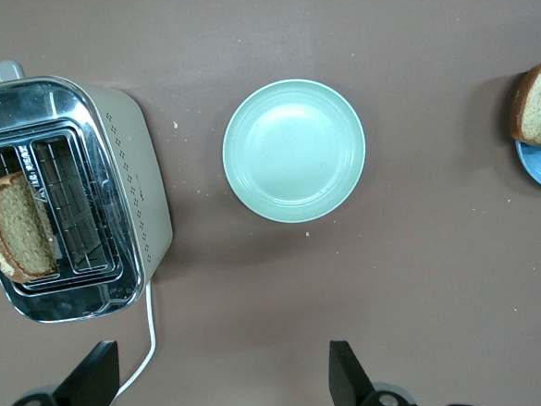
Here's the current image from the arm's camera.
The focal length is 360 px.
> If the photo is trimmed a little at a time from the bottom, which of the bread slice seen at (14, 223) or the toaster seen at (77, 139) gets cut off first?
The bread slice
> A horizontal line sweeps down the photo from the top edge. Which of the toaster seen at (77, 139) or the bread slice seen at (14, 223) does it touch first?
The toaster
